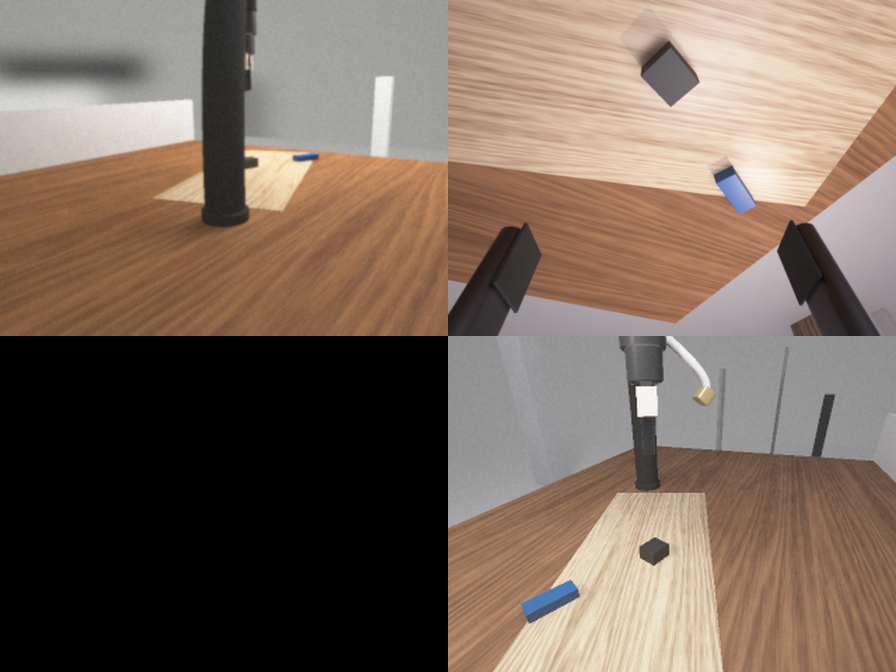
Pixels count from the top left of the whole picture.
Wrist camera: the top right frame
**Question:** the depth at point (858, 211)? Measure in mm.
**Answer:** 1485 mm

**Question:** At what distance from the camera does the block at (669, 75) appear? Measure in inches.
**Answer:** 10.5 in

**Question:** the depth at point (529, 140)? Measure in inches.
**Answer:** 13.3 in

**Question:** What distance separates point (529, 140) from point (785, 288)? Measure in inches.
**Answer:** 85.7 in

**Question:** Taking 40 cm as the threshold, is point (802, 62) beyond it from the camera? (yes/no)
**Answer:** No

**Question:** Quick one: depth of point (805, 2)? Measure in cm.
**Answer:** 26.1 cm

